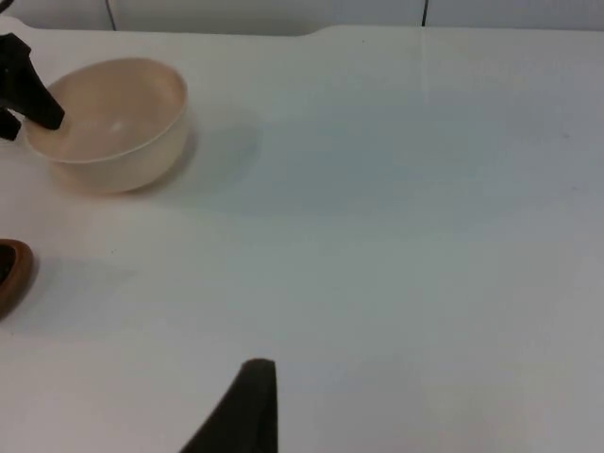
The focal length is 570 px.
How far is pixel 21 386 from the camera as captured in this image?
1.374 ft

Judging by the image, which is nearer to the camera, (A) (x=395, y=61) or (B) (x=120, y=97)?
(B) (x=120, y=97)

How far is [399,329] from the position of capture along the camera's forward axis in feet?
1.442

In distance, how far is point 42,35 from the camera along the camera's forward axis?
0.728m

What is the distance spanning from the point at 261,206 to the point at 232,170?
5.8 cm

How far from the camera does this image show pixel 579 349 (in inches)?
16.71

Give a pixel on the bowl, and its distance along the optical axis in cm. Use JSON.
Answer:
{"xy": [109, 127], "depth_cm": 58.6}

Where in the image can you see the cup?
(11,274)

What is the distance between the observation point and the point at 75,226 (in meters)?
0.518

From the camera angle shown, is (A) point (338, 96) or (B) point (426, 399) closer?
(B) point (426, 399)

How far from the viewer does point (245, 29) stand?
2.442 ft

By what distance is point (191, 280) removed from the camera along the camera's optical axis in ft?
1.560

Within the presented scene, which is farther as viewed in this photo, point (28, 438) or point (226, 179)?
point (226, 179)

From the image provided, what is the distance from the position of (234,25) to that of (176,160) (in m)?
0.263

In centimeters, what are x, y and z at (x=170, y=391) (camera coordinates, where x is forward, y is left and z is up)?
(41.3, 9.3, -10.6)

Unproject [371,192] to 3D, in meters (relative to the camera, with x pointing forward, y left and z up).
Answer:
(0.536, -0.066, 0.048)

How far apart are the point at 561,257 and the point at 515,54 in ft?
1.003

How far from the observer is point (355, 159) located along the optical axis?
22.31 inches

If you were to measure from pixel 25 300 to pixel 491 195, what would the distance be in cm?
41.0
